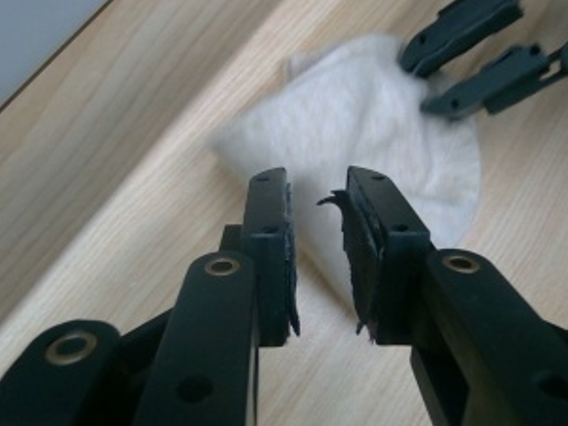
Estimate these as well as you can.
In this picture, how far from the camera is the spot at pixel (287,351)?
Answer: 144 millimeters
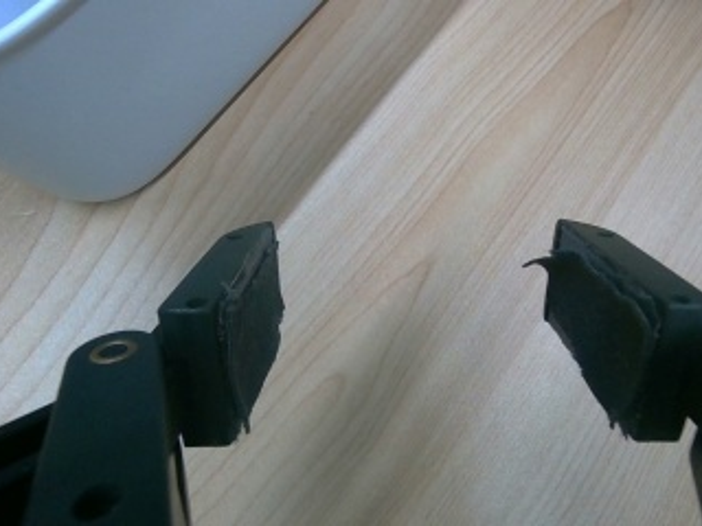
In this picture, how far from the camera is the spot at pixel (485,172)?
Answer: 172 millimeters
